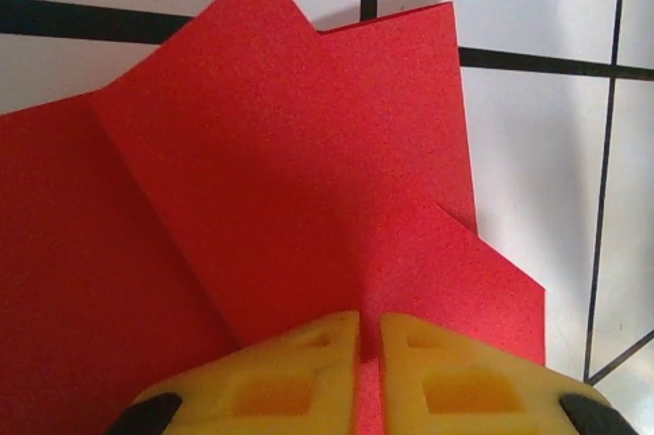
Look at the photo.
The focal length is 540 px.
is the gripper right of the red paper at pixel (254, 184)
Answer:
yes
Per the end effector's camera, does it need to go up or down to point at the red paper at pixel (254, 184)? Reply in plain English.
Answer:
Should be up.
